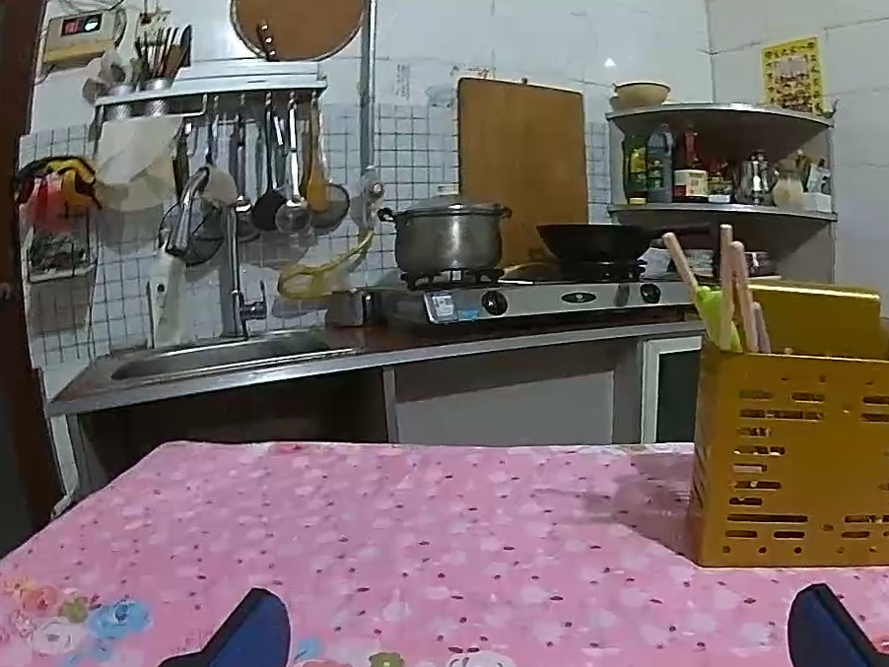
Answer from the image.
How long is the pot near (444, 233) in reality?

23.4cm

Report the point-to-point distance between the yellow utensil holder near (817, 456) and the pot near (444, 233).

108.7cm

